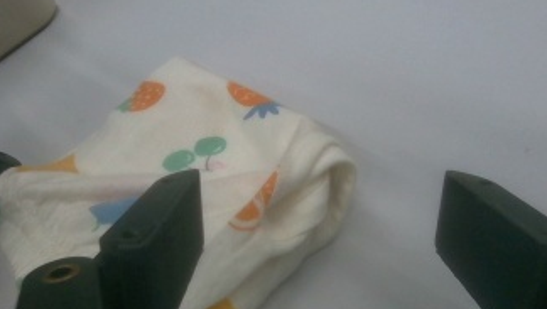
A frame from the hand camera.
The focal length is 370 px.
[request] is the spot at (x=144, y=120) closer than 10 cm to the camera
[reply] No
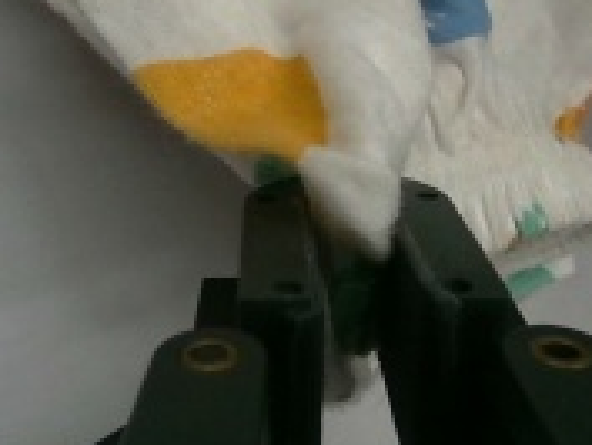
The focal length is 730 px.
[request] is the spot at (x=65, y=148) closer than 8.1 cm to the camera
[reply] No
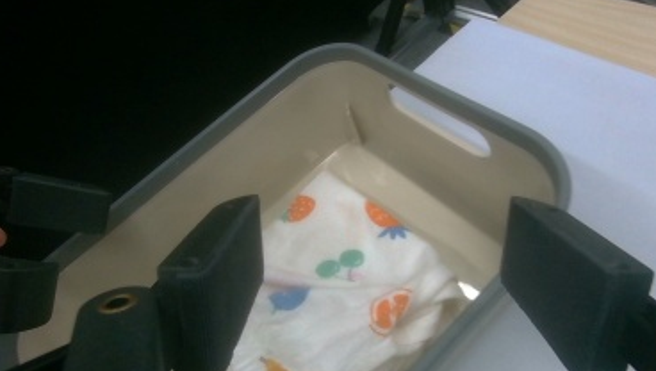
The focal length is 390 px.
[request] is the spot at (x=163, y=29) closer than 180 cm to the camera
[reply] Yes
